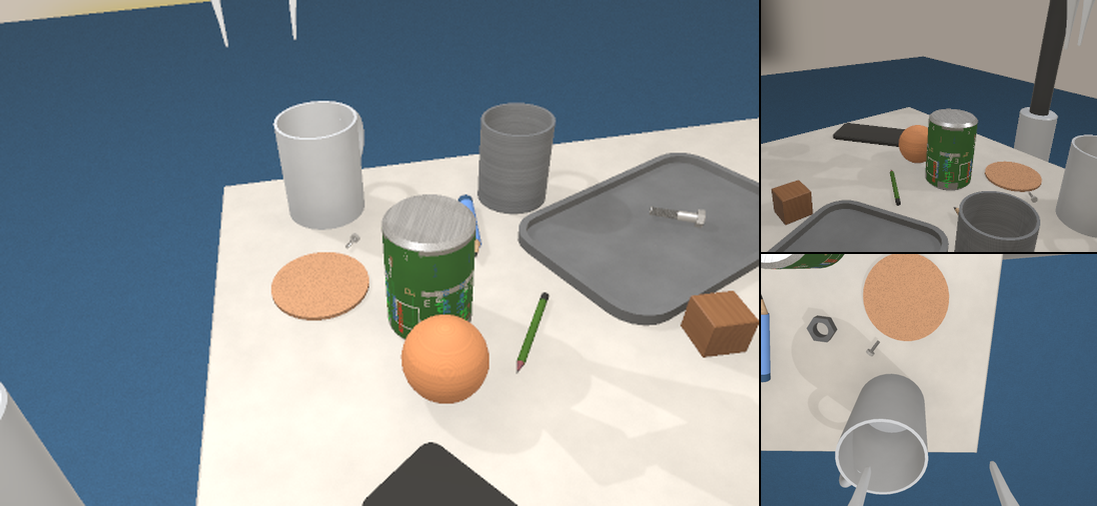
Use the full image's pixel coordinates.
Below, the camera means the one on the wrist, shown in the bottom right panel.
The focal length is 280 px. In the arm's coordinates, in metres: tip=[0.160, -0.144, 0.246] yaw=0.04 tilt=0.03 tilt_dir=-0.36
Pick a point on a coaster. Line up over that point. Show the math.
Coaster: pixel (906, 296)
Spot straight below the gripper: (921, 340)
Error right in the image ~ -0.015 m
Error up in the image ~ 0.051 m
Image right, in the arm's axes = (cos(yaw), sin(yaw)) = (cos(0.04), sin(0.04)) = (0.999, 0.040)
Image up, in the arm's axes = (-sin(yaw), cos(yaw)) = (-0.040, 0.999)
Move = error right * image right + error up * image up = -0.015 * (0.999, 0.040) + 0.051 * (-0.040, 0.999) = (-0.017, 0.050) m
Target = tip + move = (0.160, -0.144) + (-0.017, 0.050) = (0.143, -0.094) m
Distance to move = sqrt((-0.017)**2 + 0.050**2) = 0.053 m
Already lined up (within 0.02 m)? 0.053 >= 0.02, so no
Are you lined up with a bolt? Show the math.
Bolt: pixel (872, 349)
Spot straight below the gripper: (921, 340)
Error right in the image ~ -0.057 m
Error up in the image ~ -0.007 m
Image right, in the arm's axes = (cos(yaw), sin(yaw)) = (cos(0.04), sin(0.04)) = (0.999, 0.040)
Image up, in the arm's axes = (-sin(yaw), cos(yaw)) = (-0.040, 0.999)
Move = error right * image right + error up * image up = -0.057 * (0.999, 0.040) + (-0.007) * (-0.040, 0.999) = (-0.057, -0.009) m
Target = tip + move = (0.160, -0.144) + (-0.057, -0.009) = (0.103, -0.153) m
Distance to move = sqrt((-0.057)**2 + (-0.009)**2) = 0.058 m
Lined up (within 0.02 m)? 0.058 >= 0.02, so no
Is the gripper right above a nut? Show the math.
Nut: pixel (816, 333)
Spot straight below the gripper: (921, 340)
Error right in the image ~ -0.117 m
Error up in the image ~ 0.015 m
Image right, in the arm's axes = (cos(yaw), sin(yaw)) = (cos(0.04), sin(0.04)) = (0.999, 0.040)
Image up, in the arm's axes = (-sin(yaw), cos(yaw)) = (-0.040, 0.999)
Move = error right * image right + error up * image up = -0.117 * (0.999, 0.040) + 0.015 * (-0.040, 0.999) = (-0.117, 0.010) m
Target = tip + move = (0.160, -0.144) + (-0.117, 0.010) = (0.043, -0.134) m
Distance to move = sqrt((-0.117)**2 + 0.010**2) = 0.117 m
Lined up (within 0.02 m)? 0.117 >= 0.02, so no
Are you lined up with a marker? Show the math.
Marker: pixel (765, 343)
Spot straight below the gripper: (921, 340)
Error right in the image ~ -0.172 m
Error up in the image ~ 0.006 m
Image right, in the arm's axes = (cos(yaw), sin(yaw)) = (cos(0.04), sin(0.04)) = (0.999, 0.040)
Image up, in the arm's axes = (-sin(yaw), cos(yaw)) = (-0.040, 0.999)
Move = error right * image right + error up * image up = -0.172 * (0.999, 0.040) + 0.006 * (-0.040, 0.999) = (-0.172, -0.001) m
Target = tip + move = (0.160, -0.144) + (-0.172, -0.001) = (-0.012, -0.145) m
Distance to move = sqrt((-0.172)**2 + (-0.001)**2) = 0.172 m
Lined up (within 0.02 m)? 0.172 >= 0.02, so no
